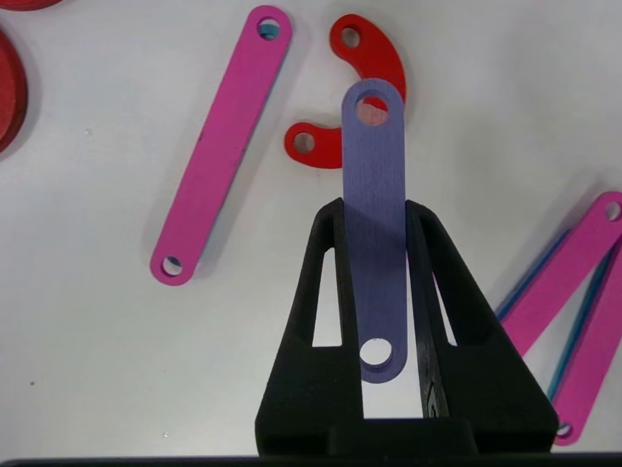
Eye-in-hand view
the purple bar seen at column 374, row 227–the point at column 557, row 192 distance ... 12.8 centimeters.
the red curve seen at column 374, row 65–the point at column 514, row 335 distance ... 14.5 centimeters.
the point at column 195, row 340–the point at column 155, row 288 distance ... 3.2 centimeters.
